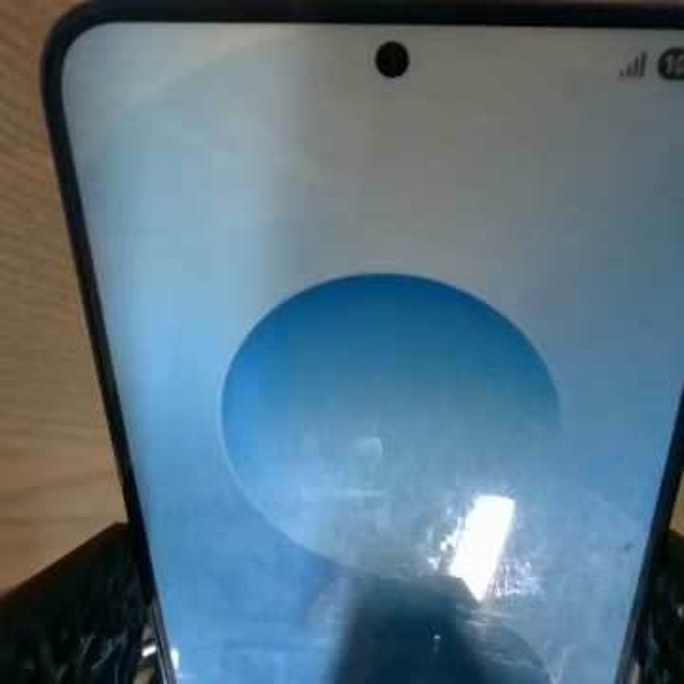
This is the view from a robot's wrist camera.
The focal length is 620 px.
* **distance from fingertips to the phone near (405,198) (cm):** 5.6
